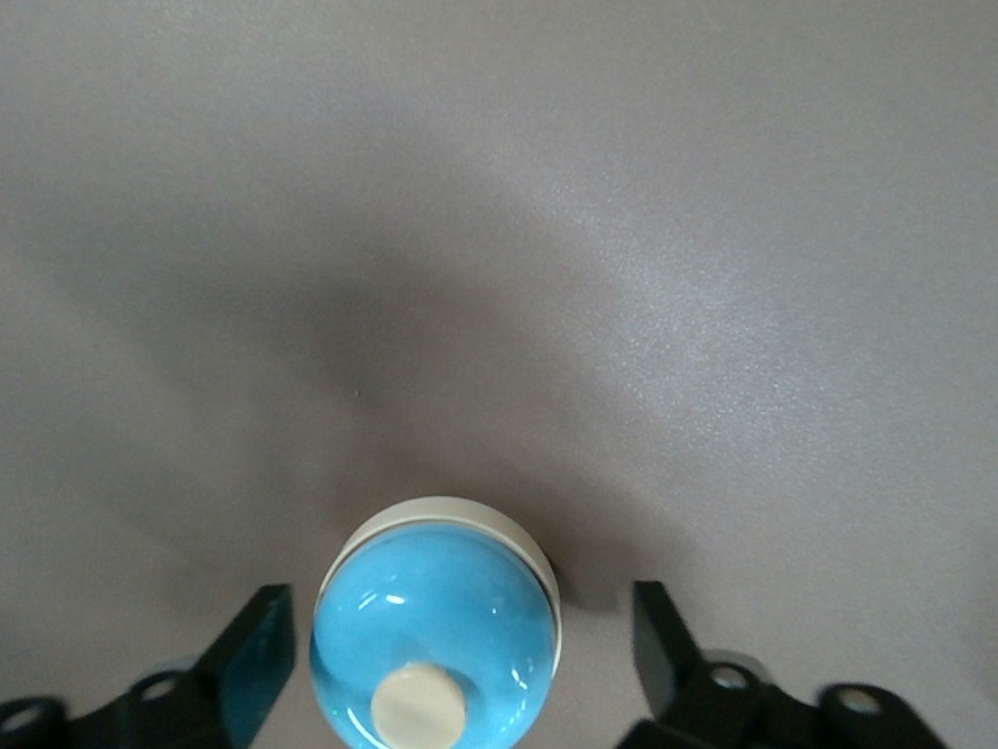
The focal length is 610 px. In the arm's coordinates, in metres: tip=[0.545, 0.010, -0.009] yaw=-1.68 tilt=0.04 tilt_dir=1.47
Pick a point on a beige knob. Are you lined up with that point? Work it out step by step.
Beige knob: pixel (417, 706)
Going straight down, the gripper lands at: (463, 596)
Error right in the picture ≈ -0.005 m
Error up in the picture ≈ -0.001 m
Picture right, in the arm's axes = (cos(yaw), sin(yaw)) = (cos(-1.68), sin(-1.68)) = (-0.109, -0.994)
Picture up, in the arm's axes = (-sin(yaw), cos(yaw)) = (0.994, -0.109)
Move = error right · picture right + error up · picture up = -0.005 · (-0.109, -0.994) + (-0.001) · (0.994, -0.109) = (0.000, 0.005) m
Target = tip + move = (0.545, 0.010) + (0.000, 0.005) = (0.545, 0.015) m
Distance to move = √(0.000² + 0.005²) = 0.005 m
Lined up (within 0.02 m)? 0.005 < 0.02, so yes
